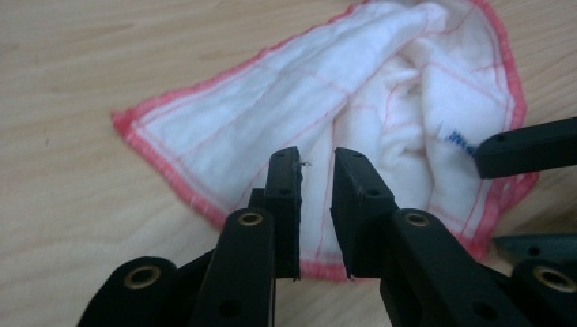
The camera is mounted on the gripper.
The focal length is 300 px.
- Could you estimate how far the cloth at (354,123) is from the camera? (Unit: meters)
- About 0.160 meters from the camera.
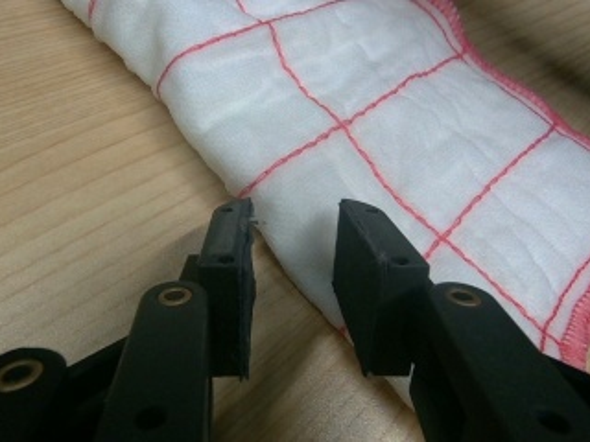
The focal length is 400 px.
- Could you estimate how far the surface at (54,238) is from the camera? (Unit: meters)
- About 0.101 meters from the camera.
